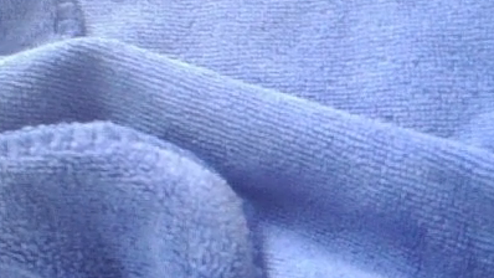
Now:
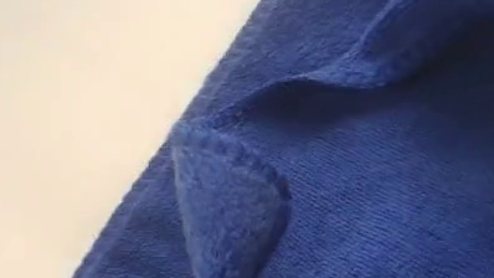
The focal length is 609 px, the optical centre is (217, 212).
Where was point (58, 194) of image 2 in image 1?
out of view
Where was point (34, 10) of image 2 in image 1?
out of view
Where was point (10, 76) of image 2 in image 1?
out of view
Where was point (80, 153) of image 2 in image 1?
out of view
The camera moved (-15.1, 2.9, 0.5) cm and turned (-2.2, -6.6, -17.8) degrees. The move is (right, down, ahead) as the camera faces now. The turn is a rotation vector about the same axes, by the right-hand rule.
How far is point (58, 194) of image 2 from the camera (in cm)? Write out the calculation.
Same point in image 1: out of view, so can't triangulate
Estimated depth ≈ 20.5 cm
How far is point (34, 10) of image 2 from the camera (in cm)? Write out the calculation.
Same point in image 1: out of view, so can't triangulate
Estimated depth ≈ 23.4 cm
